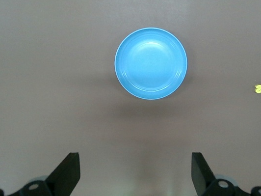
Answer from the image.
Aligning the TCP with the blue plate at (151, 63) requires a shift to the right.
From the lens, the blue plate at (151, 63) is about 53.3 cm away.
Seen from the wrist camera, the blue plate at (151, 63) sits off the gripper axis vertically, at 8.8 cm up.
